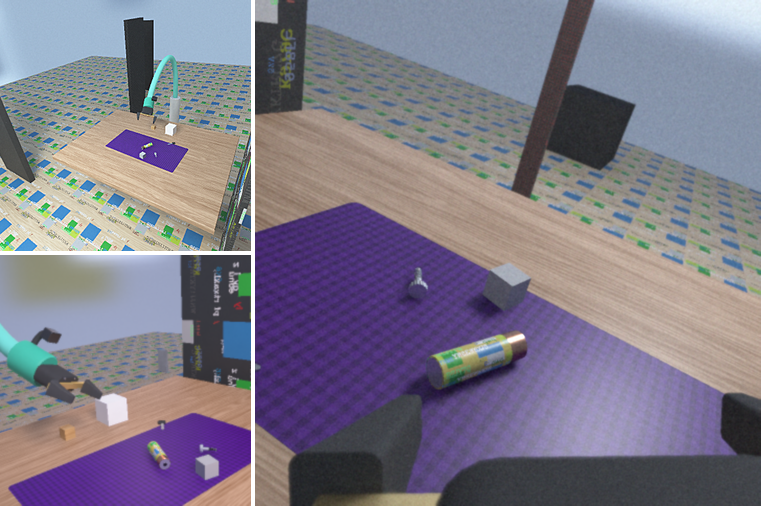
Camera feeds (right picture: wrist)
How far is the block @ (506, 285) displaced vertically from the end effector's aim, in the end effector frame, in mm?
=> up: 7 millimetres
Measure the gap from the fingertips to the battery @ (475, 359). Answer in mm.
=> 150 millimetres
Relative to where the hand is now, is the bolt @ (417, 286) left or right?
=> left
